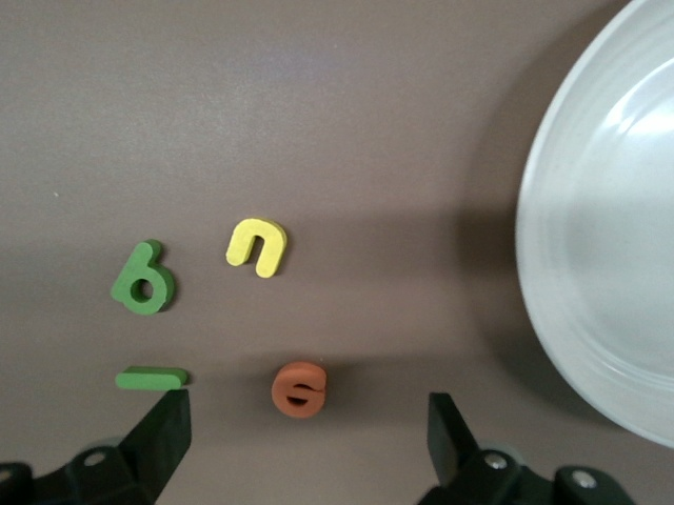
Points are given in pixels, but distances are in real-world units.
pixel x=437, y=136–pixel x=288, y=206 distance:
7.2 cm.
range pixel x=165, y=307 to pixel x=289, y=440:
9.0 cm.
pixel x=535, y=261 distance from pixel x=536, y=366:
6.1 cm.
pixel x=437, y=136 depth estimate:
17.4 cm.
